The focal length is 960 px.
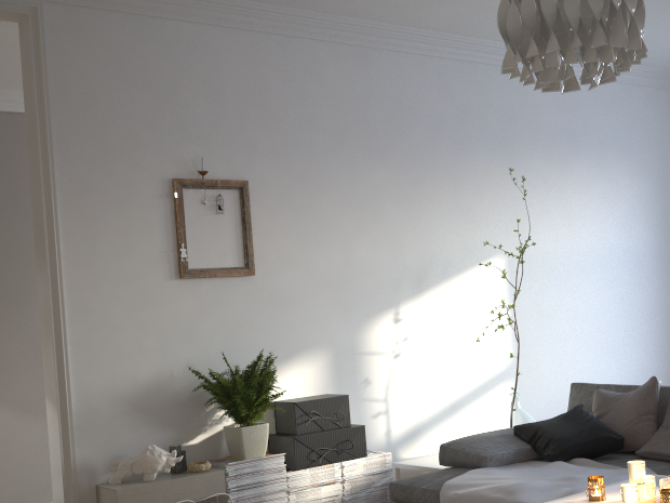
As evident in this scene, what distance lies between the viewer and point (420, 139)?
548 cm

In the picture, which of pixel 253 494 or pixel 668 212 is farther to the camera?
pixel 668 212

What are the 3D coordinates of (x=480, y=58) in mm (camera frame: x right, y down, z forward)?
(877, -1158, 5781)

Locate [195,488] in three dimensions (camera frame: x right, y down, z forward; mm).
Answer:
(-602, 1022, 4158)

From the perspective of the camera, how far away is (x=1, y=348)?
6.17 metres

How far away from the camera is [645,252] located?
21.5 ft

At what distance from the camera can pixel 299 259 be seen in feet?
16.2

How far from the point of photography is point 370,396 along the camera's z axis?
201 inches

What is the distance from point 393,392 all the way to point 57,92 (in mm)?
2276

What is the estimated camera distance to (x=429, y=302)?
5.40 meters

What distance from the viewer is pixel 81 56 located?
4406 mm

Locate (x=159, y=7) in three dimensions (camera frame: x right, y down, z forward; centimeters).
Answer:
(-81, -113, 460)

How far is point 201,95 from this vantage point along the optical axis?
4724 mm

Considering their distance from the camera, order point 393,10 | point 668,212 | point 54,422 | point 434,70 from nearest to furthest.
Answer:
point 54,422 → point 393,10 → point 434,70 → point 668,212

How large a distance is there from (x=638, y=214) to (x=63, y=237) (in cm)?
399

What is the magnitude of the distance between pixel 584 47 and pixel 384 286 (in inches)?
123

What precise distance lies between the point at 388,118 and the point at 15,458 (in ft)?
10.4

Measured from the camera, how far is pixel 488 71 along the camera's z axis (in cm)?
584

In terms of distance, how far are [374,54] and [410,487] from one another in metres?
2.39

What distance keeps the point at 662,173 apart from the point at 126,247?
4057 mm

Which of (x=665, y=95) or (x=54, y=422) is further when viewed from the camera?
(x=665, y=95)

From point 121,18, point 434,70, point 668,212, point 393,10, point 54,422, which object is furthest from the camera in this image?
point 668,212
